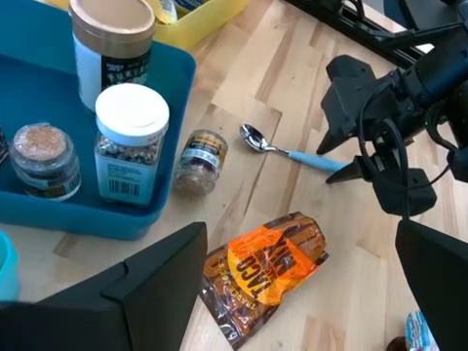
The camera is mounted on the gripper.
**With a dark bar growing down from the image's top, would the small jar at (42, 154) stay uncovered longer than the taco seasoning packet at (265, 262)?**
no

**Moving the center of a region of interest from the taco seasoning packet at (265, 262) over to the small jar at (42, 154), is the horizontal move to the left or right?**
left

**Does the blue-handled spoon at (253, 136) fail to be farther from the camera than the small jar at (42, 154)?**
no

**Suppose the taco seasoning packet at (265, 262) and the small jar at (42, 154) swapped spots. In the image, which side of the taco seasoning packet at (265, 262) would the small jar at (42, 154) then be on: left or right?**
right

